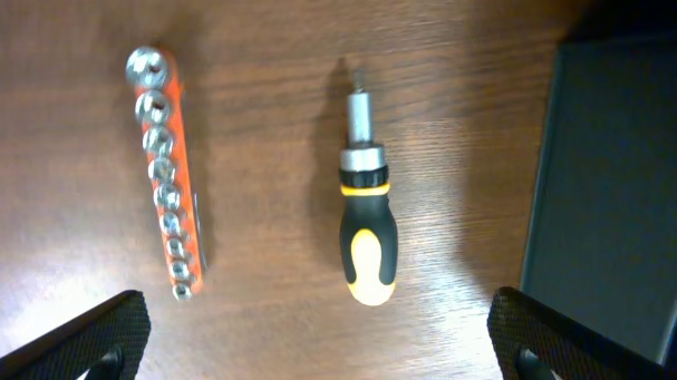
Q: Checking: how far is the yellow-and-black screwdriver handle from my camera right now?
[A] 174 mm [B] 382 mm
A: A
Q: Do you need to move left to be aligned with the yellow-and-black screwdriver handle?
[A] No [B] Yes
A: A
